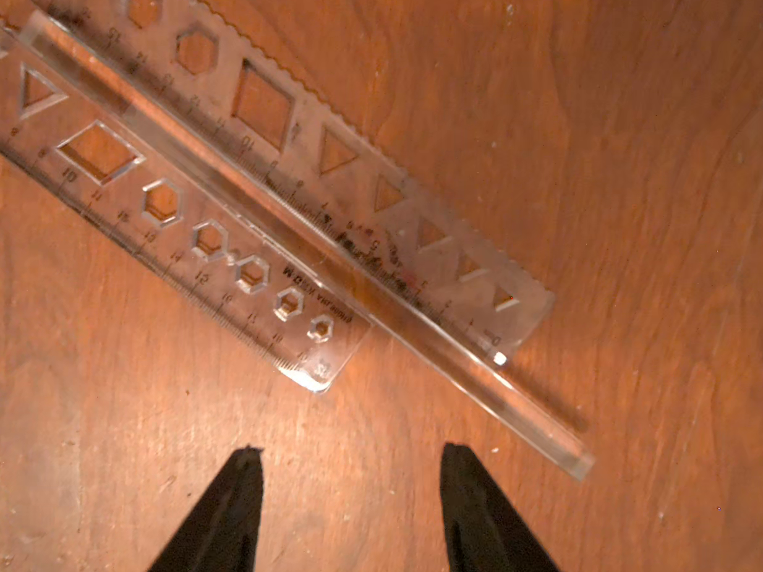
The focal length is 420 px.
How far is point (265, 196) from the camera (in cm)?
13.2
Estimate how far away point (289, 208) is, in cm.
13.2
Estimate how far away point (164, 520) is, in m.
0.143
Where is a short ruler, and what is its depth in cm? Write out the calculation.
Position in the image: (129, 100)
Endpoints: (132, 255), (278, 66)
Size in pixels = √((278 - 132)² + (255 - 66)²) = 239 px
Real size ≈ 7.2 cm
Distance from the camera = focal length · real size / size in pixels = 420 · 7.2 / 239 = 12.7 cm
